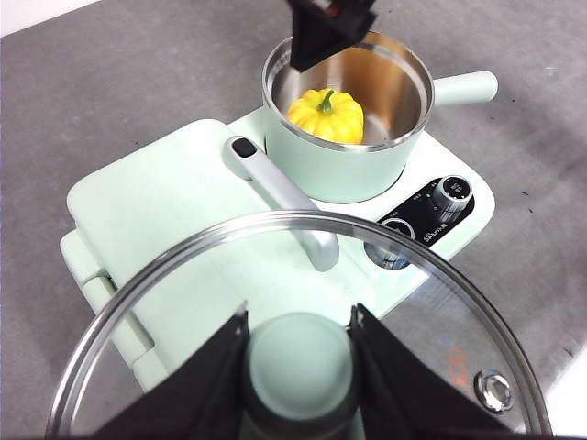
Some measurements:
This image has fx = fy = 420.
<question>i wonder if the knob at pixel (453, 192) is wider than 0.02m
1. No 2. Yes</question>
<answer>2</answer>
